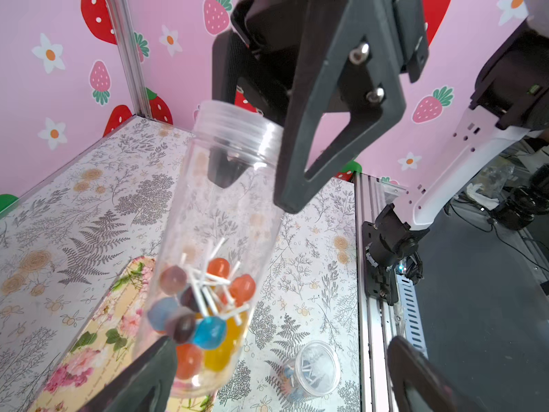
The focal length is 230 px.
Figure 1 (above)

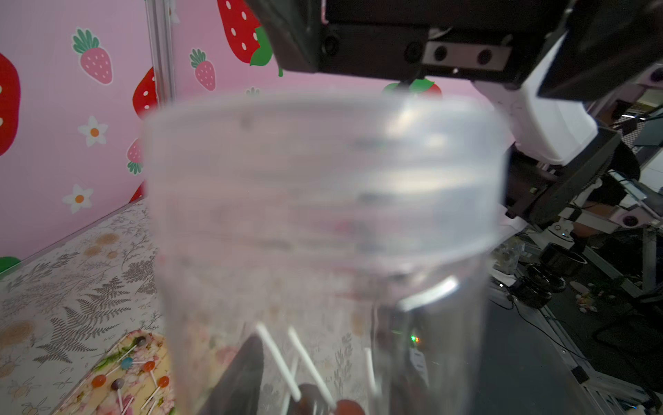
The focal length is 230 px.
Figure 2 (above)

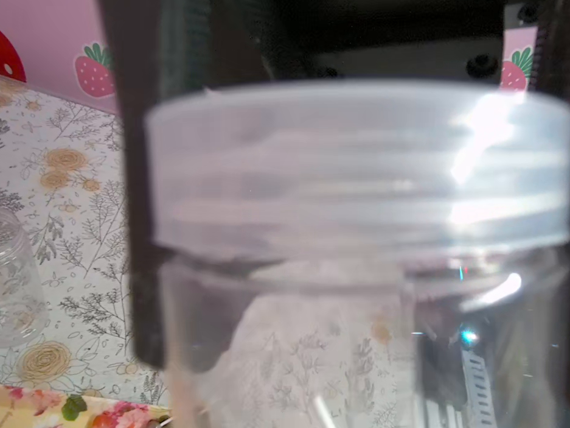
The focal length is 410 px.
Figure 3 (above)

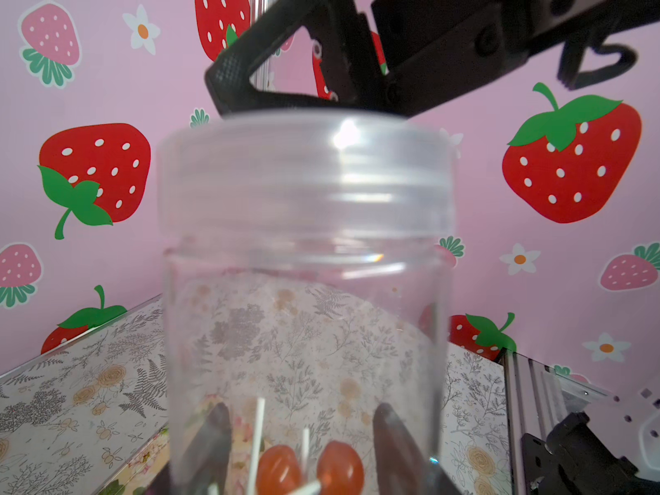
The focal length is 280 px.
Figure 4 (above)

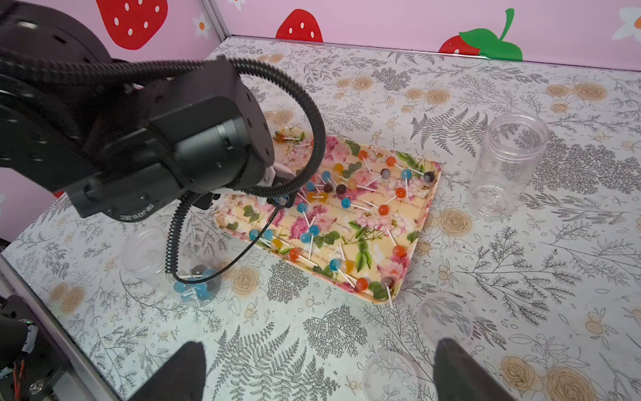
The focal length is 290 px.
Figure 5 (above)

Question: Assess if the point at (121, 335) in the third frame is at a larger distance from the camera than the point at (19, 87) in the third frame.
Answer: nope

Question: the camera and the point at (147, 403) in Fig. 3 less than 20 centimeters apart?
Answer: nope

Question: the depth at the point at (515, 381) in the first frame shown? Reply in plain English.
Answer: The image puts the point at (515, 381) in the first frame shown at a depth of 40.0 centimeters.

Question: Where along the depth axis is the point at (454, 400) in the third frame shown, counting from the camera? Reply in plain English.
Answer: The distance from the camera to the point at (454, 400) in the third frame shown is 4.4 centimeters.

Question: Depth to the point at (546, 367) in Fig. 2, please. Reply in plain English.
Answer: The point at (546, 367) in Fig. 2 is at a depth of 55.2 centimeters.

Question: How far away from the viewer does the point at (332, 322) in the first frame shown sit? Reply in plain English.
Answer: The image puts the point at (332, 322) in the first frame shown at a depth of 42.6 centimeters.

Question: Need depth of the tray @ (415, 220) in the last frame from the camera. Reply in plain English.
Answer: Measured from the camera, the tray @ (415, 220) in the last frame is 38.4 centimeters away.

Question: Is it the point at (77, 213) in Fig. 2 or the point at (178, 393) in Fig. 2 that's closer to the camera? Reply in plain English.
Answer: Of the point at (77, 213) in Fig. 2 and the point at (178, 393) in Fig. 2, the camera is closer to the point at (178, 393) in Fig. 2.

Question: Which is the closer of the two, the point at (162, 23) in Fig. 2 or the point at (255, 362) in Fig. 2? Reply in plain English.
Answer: In the depth comparison of the point at (162, 23) in Fig. 2 and the point at (255, 362) in Fig. 2, the closer one is the point at (255, 362) in Fig. 2.

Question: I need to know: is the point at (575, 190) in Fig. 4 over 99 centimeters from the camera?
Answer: nope

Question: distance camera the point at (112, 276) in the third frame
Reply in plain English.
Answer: The camera sees the point at (112, 276) in the third frame at a depth of 50.7 centimeters.

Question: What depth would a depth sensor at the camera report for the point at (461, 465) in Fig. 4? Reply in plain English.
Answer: The distance from the camera to the point at (461, 465) in Fig. 4 is 40.5 centimeters.

